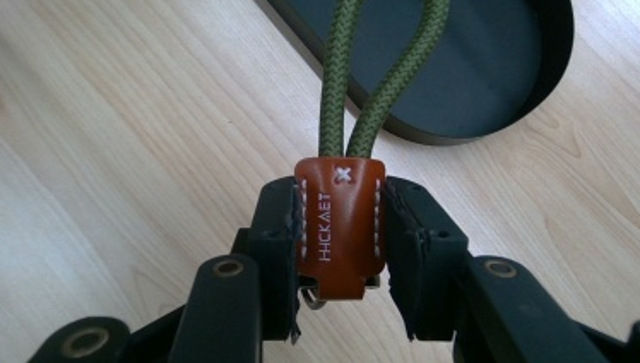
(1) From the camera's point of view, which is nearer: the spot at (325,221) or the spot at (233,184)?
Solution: The spot at (325,221), it seems.
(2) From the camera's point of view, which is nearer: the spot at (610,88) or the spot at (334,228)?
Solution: The spot at (334,228), it seems.
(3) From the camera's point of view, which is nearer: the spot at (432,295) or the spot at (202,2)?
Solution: The spot at (432,295), it seems.
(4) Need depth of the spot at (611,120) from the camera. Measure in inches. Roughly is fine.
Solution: About 11in from the camera.
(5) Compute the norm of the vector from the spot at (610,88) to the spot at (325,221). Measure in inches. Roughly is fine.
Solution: Best guess: 11in.
